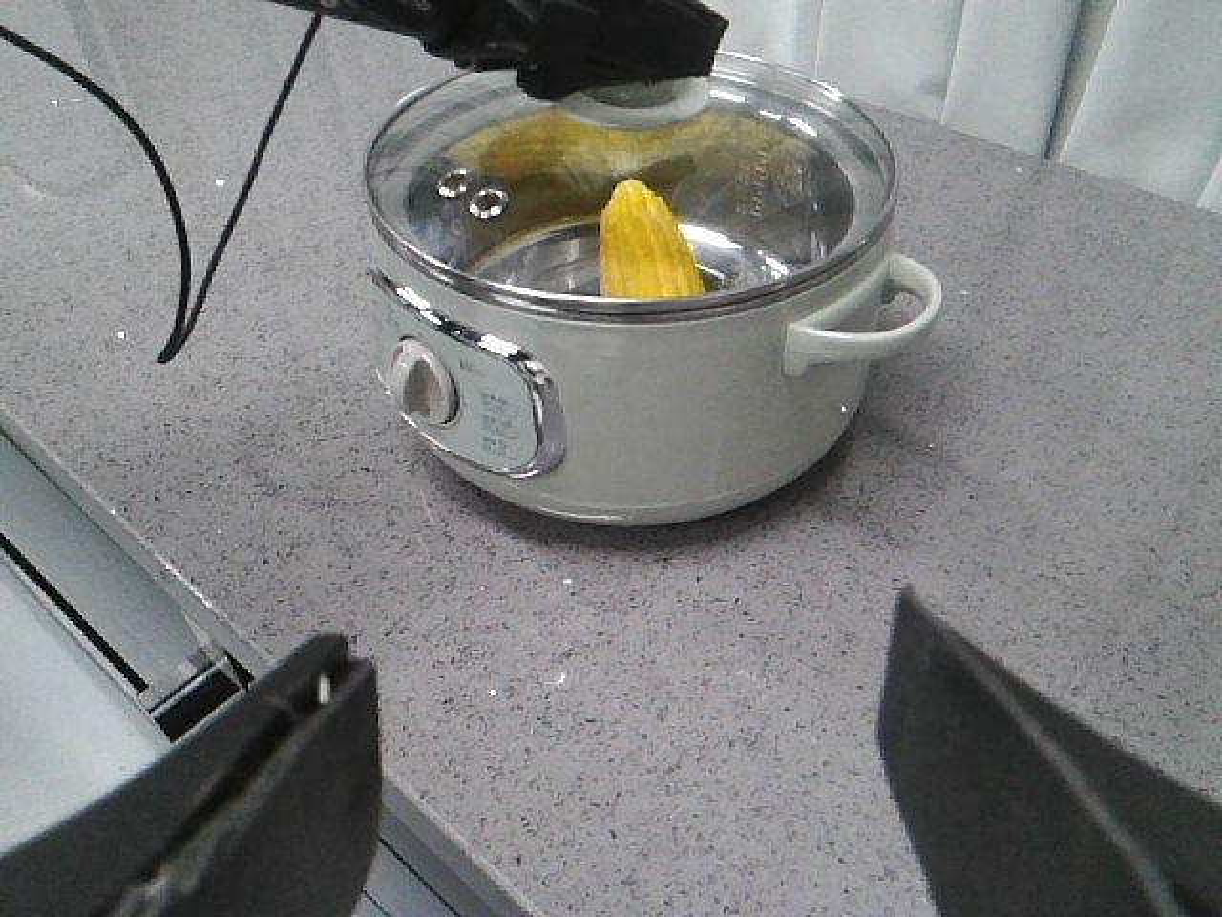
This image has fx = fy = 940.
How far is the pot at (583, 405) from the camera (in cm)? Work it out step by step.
True size ≈ 23.4 cm
Opposite edges: (373, 312), (927, 270)
Apparent size = sqrt((927 - 373)^2 + (312 - 270)^2) = 556 px
Distance = focal length * true size / apparent size = 940 * 23.4 / 556 = 39.6 cm
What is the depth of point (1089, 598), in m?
0.418
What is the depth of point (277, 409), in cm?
51.2
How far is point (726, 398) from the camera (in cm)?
37.4
